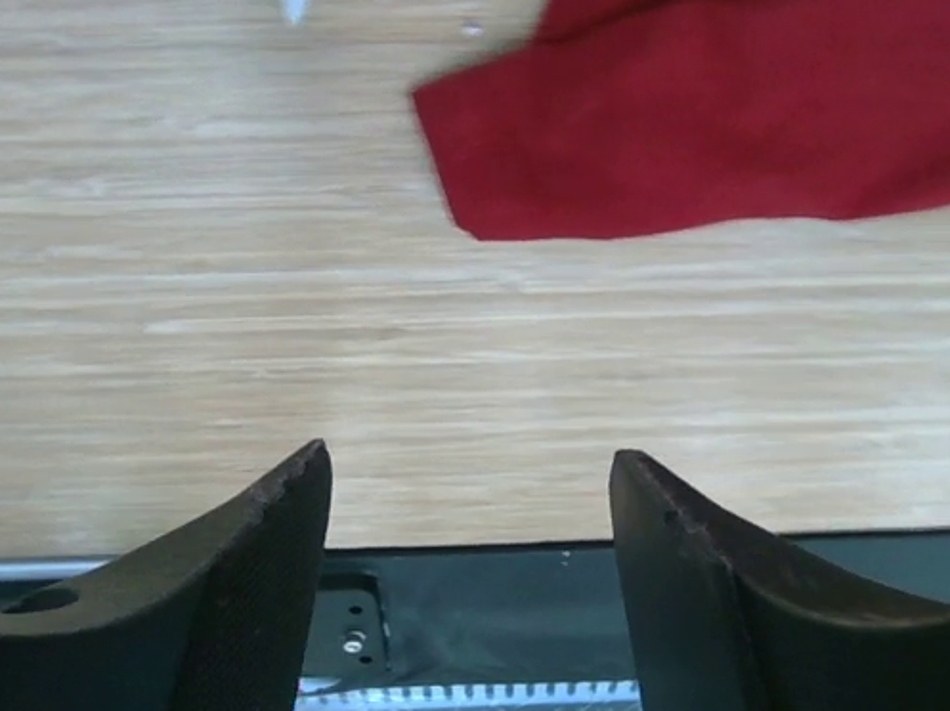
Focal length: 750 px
[request] What distance along the pointing axis separates the jaws from the maroon t-shirt @ (x=759, y=98)? A rough figure will do. Use a full sentence.
[reply] Along the tool axis, the maroon t-shirt @ (x=759, y=98) sits beyond the tool tip by 11 centimeters.
[request] How far must the jaws travel forward to reach the level of the black rail @ (x=511, y=597)? A rough figure will do. Use a full sentence.
[reply] Along the tool axis, the black rail @ (x=511, y=597) sits beyond the tool tip by 6 centimeters.
[request] Could you work out how far sideways the hand needs to shift to line up with the maroon t-shirt @ (x=759, y=98)? A rough figure will do. Use a full sentence.
[reply] The lateral shift required before the jaws line up with the maroon t-shirt @ (x=759, y=98) is 8 centimeters to the right.
